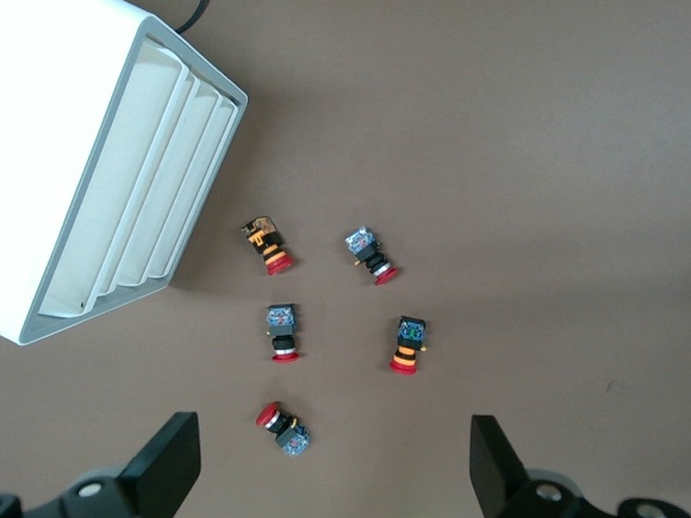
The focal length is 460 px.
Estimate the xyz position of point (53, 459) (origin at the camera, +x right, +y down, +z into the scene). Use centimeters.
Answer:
(-43.7, 30.0, 69.8)

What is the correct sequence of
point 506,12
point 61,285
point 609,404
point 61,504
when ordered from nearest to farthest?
point 61,504
point 61,285
point 506,12
point 609,404

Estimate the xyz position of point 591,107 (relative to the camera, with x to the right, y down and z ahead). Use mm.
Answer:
(327, -201, 601)

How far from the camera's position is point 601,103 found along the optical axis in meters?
0.599

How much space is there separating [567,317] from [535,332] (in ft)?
0.163

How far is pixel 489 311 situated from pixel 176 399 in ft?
1.535

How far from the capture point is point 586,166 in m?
0.610

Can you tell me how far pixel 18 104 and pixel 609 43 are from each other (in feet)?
2.149

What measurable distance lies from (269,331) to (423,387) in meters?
0.233

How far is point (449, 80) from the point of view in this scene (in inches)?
23.83

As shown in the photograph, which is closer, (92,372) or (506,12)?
(506,12)

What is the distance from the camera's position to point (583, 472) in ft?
2.172

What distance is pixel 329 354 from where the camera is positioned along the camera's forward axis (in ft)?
2.160

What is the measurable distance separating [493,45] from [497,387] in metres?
0.468

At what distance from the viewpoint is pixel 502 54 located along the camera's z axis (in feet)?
1.962

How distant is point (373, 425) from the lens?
0.668 m

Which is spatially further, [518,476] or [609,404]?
[609,404]

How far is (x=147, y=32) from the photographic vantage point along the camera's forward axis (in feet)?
1.161

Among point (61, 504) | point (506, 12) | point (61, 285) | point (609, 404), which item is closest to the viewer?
point (61, 504)

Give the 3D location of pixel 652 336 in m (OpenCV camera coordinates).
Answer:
(0.437, 0.110, 0.634)

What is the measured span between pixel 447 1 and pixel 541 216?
0.307 meters

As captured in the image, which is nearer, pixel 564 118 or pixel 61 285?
pixel 61 285

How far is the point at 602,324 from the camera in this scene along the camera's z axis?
635 millimetres
